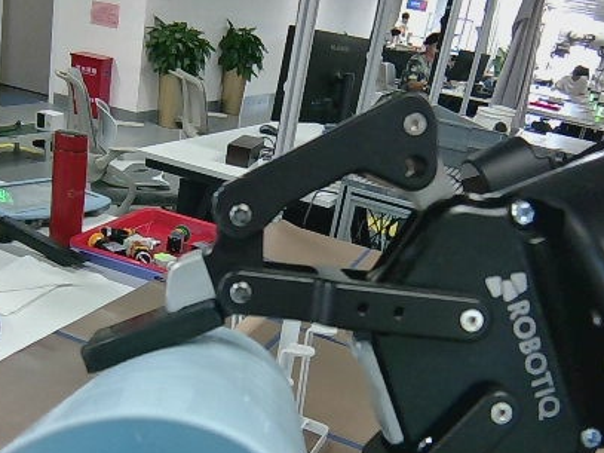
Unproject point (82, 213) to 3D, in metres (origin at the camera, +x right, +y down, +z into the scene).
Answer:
(-0.433, -0.027, 1.340)

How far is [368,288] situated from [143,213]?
1.36 metres

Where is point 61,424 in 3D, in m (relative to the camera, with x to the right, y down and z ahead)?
(-0.049, 0.040, 0.135)

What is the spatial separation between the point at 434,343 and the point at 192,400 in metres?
0.07

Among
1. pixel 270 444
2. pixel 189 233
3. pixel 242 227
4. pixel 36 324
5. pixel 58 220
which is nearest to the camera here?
pixel 270 444

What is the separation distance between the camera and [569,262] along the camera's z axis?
0.562 ft

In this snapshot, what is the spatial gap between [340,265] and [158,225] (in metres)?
0.42

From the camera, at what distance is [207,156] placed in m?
2.27

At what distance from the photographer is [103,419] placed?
0.13 metres

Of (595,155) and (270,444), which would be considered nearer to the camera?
(270,444)

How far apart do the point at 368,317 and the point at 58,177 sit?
122.8 centimetres

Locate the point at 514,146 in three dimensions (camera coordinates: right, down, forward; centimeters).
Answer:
(6.5, -2.4, 21.6)

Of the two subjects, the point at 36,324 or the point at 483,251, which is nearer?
the point at 483,251

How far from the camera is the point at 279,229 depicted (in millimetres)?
1441

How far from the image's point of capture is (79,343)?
84.1 cm

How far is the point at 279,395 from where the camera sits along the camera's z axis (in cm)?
18.0

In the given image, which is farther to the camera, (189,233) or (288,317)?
(189,233)

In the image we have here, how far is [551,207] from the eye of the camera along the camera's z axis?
0.572 ft

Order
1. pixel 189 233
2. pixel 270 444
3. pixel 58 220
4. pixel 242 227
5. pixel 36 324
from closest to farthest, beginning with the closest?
pixel 270 444
pixel 242 227
pixel 36 324
pixel 58 220
pixel 189 233

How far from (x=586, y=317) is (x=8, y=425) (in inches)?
25.17

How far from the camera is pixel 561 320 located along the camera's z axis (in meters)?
0.18

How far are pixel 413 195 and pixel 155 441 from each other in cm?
10.7

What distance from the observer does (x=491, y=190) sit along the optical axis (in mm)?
207
